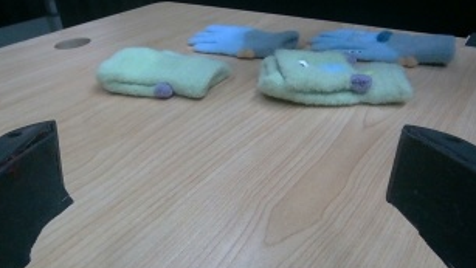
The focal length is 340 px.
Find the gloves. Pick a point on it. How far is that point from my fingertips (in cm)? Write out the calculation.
Where the fingertips would meet: at (222, 146), depth ≈ 11.4 cm
Gloves: at (165, 73), depth ≈ 30.1 cm
Forward = object depth - fingertip depth = 30.1 - 11.4 = 18.7 cm
Right of the fingertips ≈ -3.5 cm
Down from the fingertips ≈ -5.3 cm
Straight-line distance = √(forward² + right² + down²) = √(18.7² + (-3.5)² + (-5.3)²) = 19.7 cm
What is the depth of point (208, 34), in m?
0.423
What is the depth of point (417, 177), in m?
0.079
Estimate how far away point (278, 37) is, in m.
0.370
